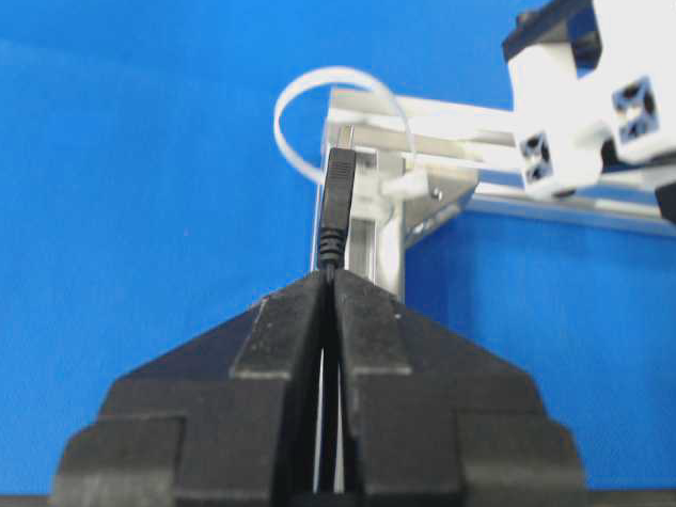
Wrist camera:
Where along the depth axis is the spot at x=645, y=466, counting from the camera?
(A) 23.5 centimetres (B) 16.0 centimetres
A

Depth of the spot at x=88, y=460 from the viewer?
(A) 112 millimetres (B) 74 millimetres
B

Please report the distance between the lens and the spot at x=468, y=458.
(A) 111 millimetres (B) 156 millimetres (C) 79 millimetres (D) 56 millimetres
C

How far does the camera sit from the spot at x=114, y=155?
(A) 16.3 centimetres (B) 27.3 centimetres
B

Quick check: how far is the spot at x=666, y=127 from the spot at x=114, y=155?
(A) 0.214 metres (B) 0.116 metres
A

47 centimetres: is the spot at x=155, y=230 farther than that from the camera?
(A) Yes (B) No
B

